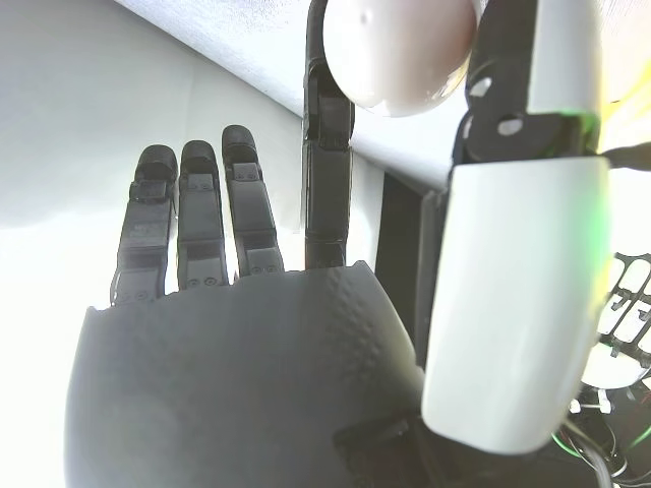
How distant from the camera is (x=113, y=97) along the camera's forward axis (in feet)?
0.673

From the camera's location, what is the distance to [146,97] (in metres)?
0.222

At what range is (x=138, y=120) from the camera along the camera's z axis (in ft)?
0.723

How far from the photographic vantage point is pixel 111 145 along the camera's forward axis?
0.209 meters

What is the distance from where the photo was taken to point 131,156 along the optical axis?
0.724 feet

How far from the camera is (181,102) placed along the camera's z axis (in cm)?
24.3

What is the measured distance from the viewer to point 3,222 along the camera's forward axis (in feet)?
0.557
